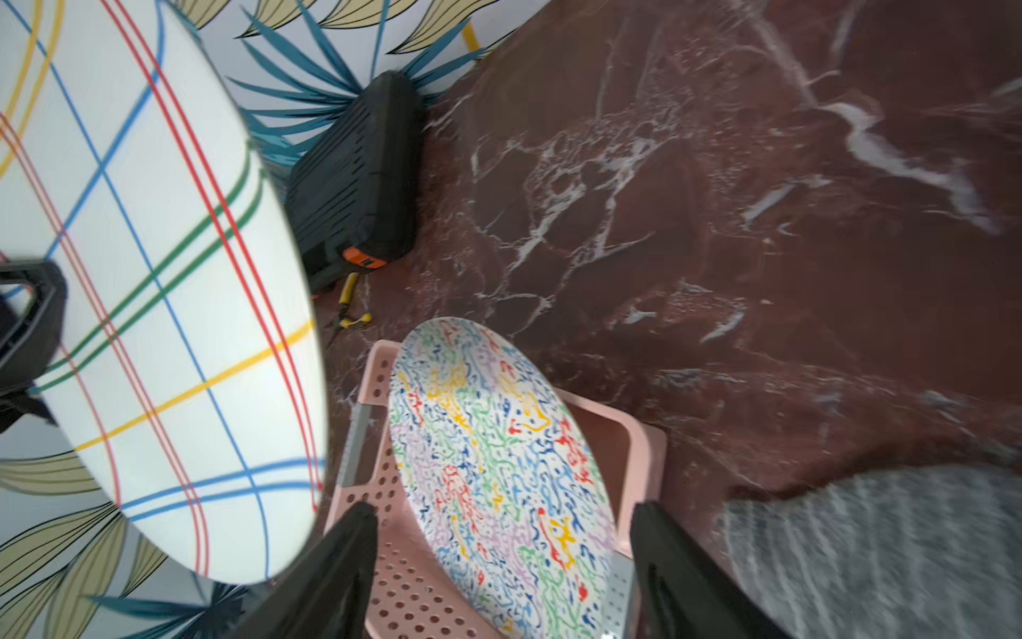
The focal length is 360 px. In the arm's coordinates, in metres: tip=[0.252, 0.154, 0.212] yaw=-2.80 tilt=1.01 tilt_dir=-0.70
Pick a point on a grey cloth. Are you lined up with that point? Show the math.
Grey cloth: pixel (885, 555)
Spot straight below the gripper: (691, 482)
Offset right in the image ≈ 0.084 m
Offset up in the image ≈ -0.023 m
Image right, in the arm's axes = (cos(yaw), sin(yaw)) = (cos(-2.80), sin(-2.80)) = (-0.942, -0.335)
Image up, in the arm's axes = (-sin(yaw), cos(yaw)) = (0.335, -0.942)
Move = offset right × image right + offset up × image up = 0.084 × (-0.942, -0.335) + (-0.023) × (0.335, -0.942) = (-0.087, -0.006) m
Target = tip + move = (0.252, 0.154) + (-0.087, -0.006) = (0.165, 0.148) m
Length of the move = √((-0.087)² + (-0.006)²) = 0.087 m
Lined up (within 0.02 m)? 0.087 ≥ 0.02, so no
